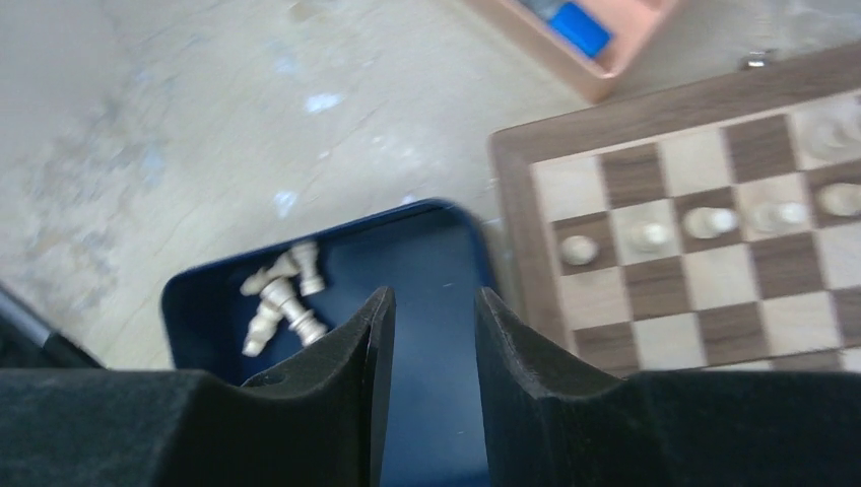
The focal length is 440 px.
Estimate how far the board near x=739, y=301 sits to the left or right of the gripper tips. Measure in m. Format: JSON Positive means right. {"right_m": 0.153}
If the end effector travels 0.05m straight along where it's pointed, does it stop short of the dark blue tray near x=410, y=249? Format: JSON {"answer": true}
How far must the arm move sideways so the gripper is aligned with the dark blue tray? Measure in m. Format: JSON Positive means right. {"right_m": -0.016}
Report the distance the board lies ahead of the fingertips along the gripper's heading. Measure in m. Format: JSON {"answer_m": 0.035}
